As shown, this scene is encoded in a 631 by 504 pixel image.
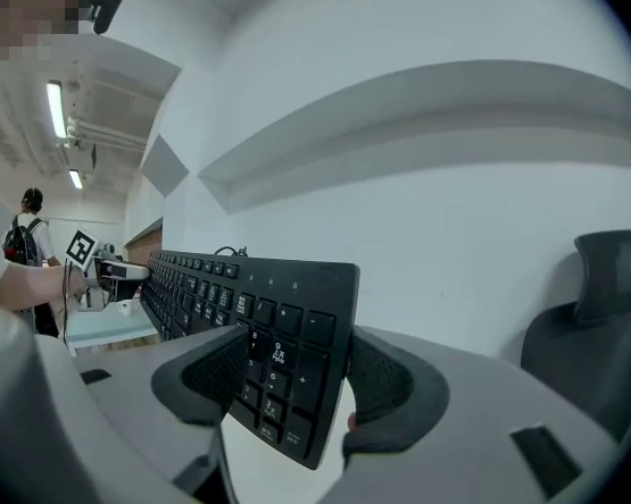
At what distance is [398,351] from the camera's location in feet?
0.235

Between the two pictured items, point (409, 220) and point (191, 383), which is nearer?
point (191, 383)

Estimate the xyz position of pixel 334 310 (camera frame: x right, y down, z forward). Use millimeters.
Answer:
(11, 32, 92)

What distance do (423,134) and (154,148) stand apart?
3.168 ft

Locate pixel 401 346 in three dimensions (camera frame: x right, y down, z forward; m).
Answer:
(0.042, 0.046, 0.075)

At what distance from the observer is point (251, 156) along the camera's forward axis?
0.509 meters

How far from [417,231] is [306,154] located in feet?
1.315

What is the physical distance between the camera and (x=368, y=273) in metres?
0.426

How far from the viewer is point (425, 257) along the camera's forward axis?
1.189ft

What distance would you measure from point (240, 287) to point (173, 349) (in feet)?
0.188

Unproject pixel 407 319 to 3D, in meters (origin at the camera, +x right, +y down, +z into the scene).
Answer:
(0.221, 0.163, 0.378)

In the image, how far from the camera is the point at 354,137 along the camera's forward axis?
1.414 feet

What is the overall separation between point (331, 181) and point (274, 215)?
0.750ft

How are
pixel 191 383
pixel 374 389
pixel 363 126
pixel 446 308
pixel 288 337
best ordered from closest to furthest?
1. pixel 191 383
2. pixel 374 389
3. pixel 288 337
4. pixel 446 308
5. pixel 363 126

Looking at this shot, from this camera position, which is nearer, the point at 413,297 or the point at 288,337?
the point at 288,337

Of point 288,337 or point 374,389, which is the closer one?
point 374,389

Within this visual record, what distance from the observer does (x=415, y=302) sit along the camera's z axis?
0.371 meters

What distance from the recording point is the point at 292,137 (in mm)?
439

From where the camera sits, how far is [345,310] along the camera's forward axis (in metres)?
0.090

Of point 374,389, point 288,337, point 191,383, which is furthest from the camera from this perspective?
point 288,337

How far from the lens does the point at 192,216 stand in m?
0.559

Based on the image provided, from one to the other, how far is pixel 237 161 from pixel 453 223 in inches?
26.45

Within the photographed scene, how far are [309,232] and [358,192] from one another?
180 millimetres
